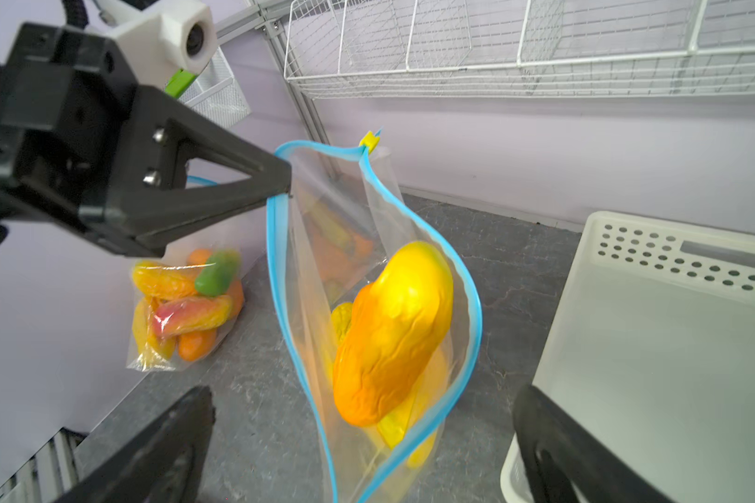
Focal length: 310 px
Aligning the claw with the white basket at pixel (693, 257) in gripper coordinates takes 14.2 in to the right and 3.5 in down.
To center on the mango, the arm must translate right.
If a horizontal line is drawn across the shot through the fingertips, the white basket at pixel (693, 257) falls above it.
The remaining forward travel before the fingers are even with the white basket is 9.1 in.
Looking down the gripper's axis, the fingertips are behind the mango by 2.6 in.
